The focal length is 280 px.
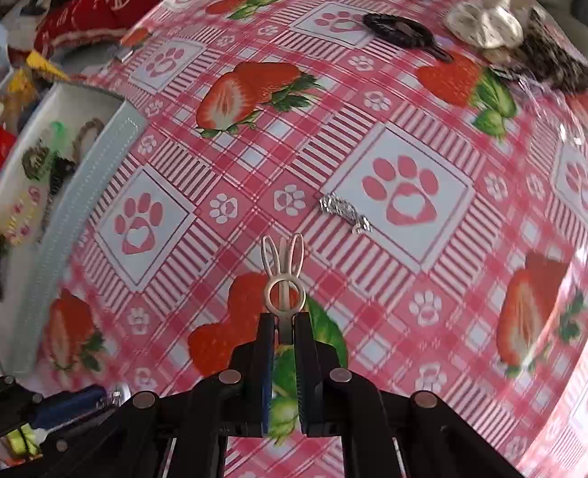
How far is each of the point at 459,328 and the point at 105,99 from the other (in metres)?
0.324

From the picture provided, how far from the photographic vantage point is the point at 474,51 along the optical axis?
0.562ft

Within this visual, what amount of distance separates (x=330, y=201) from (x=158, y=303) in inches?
4.88

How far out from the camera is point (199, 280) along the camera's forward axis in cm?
15.9

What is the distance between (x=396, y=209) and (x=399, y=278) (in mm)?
39

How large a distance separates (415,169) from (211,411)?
0.525 ft

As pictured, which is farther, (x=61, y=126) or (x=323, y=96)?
(x=61, y=126)

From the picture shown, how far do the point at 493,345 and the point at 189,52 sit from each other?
340 mm

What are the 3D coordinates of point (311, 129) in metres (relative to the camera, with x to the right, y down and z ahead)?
(0.012, -0.071, 0.171)

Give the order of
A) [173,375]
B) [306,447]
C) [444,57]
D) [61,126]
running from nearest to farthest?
[306,447]
[173,375]
[444,57]
[61,126]

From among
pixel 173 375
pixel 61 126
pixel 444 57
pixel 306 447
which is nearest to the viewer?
pixel 306 447

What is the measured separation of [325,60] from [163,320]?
0.220 metres

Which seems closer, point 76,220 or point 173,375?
point 173,375

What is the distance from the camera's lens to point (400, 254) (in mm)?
145

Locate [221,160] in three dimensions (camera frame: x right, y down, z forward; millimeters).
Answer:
(-48, -52, 175)

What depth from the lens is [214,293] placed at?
0.156 m

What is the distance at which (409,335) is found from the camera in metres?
0.134

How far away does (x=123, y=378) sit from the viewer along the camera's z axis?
0.152m

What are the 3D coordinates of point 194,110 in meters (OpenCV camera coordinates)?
(-0.076, -0.101, 0.193)

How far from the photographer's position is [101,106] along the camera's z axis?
0.686 feet

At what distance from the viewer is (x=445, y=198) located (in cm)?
14.8

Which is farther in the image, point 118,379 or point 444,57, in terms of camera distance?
point 444,57

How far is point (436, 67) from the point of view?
0.562 ft
